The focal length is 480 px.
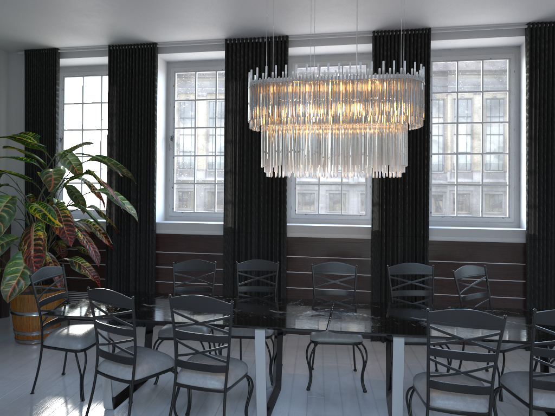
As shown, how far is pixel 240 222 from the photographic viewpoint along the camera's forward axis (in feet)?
17.6

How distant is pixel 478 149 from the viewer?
17.5 feet

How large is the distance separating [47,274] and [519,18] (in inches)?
194

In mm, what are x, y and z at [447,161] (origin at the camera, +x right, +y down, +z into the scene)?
(1913, -310, 5389)

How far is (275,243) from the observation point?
532cm

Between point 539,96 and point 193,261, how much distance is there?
3.78 meters

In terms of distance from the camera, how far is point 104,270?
5766mm

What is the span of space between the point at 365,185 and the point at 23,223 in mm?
4228

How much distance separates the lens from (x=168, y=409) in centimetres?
346

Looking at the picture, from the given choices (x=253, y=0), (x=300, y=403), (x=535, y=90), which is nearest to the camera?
(x=300, y=403)

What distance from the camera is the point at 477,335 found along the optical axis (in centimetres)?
295

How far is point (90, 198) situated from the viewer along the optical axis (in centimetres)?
621

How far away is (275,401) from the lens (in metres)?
3.58

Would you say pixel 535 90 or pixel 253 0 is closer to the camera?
pixel 253 0

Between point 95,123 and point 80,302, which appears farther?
point 95,123

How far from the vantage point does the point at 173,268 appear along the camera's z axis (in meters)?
4.35

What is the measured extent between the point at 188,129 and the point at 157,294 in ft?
8.21

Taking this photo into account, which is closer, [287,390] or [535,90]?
[287,390]

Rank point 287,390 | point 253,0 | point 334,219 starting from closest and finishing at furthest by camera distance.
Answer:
point 287,390 < point 253,0 < point 334,219

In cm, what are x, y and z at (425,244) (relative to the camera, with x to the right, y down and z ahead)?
(154, 58, 500)

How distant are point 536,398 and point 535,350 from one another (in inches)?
11.0

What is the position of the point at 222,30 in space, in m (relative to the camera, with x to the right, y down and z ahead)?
(-0.59, -1.70, 5.14)

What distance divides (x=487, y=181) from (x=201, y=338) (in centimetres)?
382
